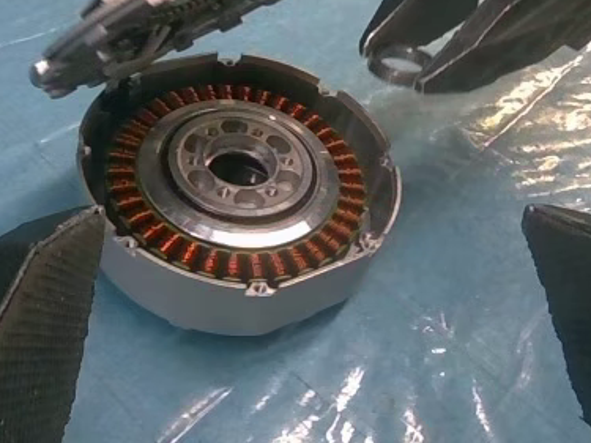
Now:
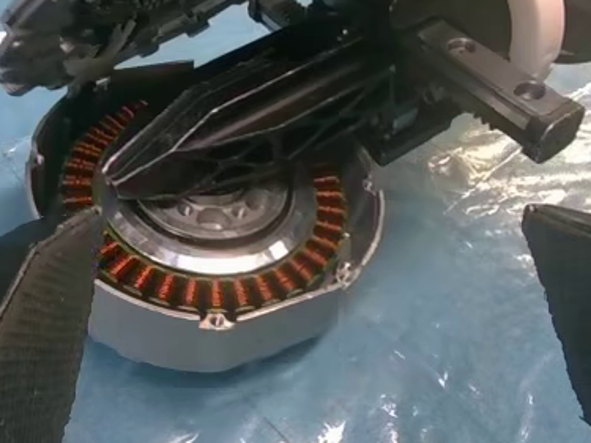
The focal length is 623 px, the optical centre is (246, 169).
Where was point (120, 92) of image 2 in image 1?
[154, 85]
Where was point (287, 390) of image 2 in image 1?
[310, 346]
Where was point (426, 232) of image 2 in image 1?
[430, 200]
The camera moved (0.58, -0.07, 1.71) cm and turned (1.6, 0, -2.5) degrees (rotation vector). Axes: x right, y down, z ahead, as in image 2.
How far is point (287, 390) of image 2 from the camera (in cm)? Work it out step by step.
In image 1: (310, 346)
Lens distortion: small
With the camera's turn undone = (310, 346) rotated by (-1.6, 0, 2.5) degrees = (302, 368)
Parallax in y = 368 - 390 = -22 px
Pixels from centre = 368 - 169 = 199 px
Depth = (focal length * move down - pixels from centre * move ahead) / parallax = (623 * (-0.07) - 199 * 1.71) / (-22) = (-43.61 - 340.29) / (-22) = -383.9 / (-22) = 17.4 cm
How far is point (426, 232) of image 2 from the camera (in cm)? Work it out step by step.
In image 1: (430, 200)
Lens distortion: small
With the camera's turn undone = (430, 200) rotated by (-1.6, 0, 2.5) degrees = (428, 225)
Parallax in y = 225 - 232 = -7 px, too small to triangulate
Depth by eye: about 22.1 cm
